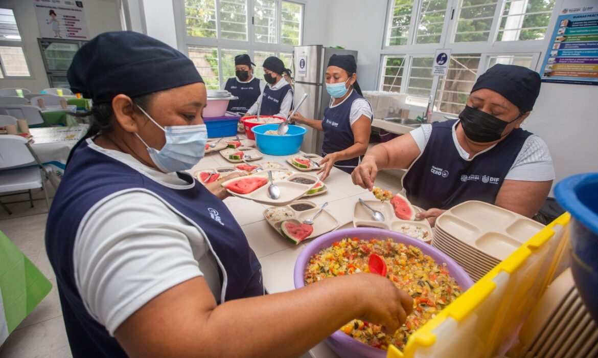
[request] Work out how far the beige plastic tray @ [487, 227] is from the camera's viewpoint. Report lengths in cm. Just the number.
[reply] 78.5
[request] If I drew a straight line from the woman wearing blue face mask @ [342, 118] to the blue surgical face mask @ [178, 147], how long would it be, in cm? Just the number.
[reply] 130.5
[request] Depth estimate for point [438, 283], please. Report lengths in cm. Just the number.
[reply] 68.6
[request] The blue surgical face mask @ [178, 147] — depth, in cm? Just the number.
[reply] 65.4
